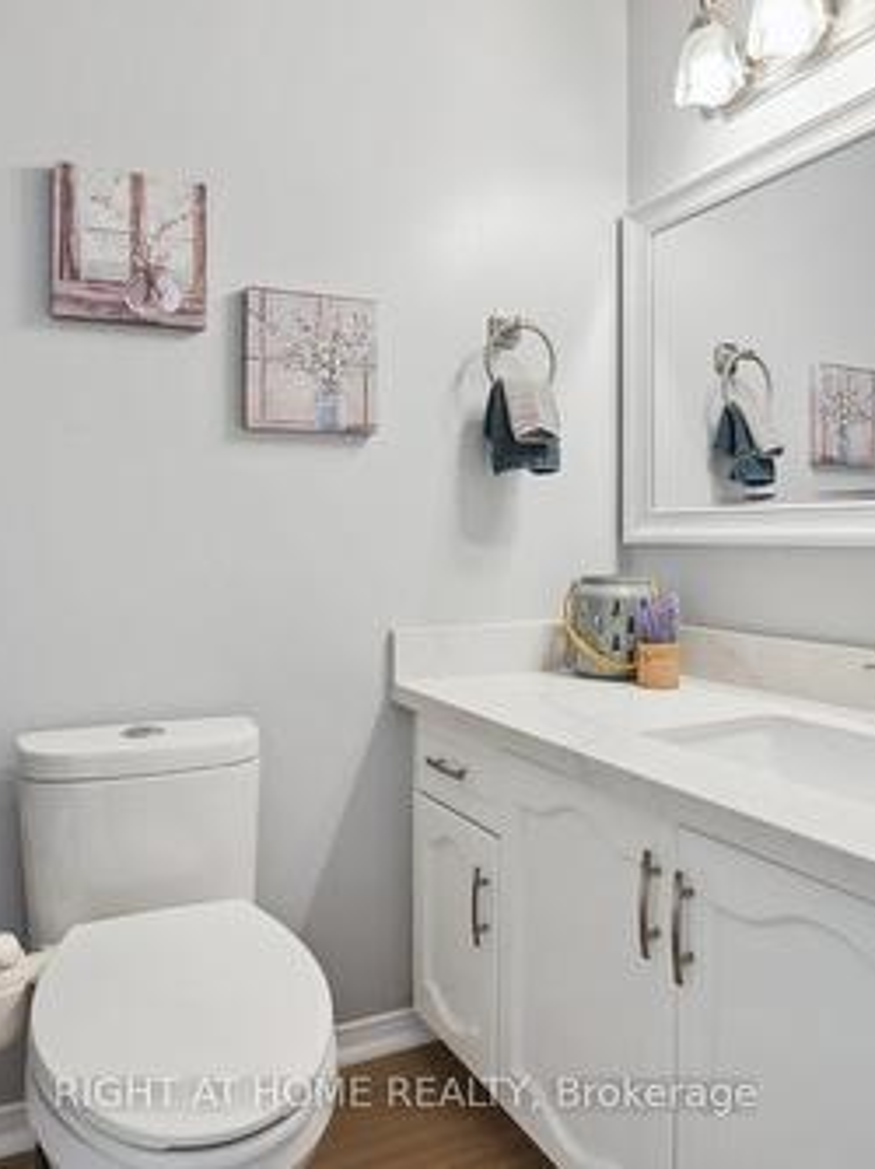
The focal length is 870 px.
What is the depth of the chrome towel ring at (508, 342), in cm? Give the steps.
Edges: (485, 349), (555, 349)
Real size ≈ 14.6 cm
Size in pixels = 555 - 485 = 70 px
Depth = focal length * real size / size in pixels = 870 * 14.6 / 70 = 181.5 cm
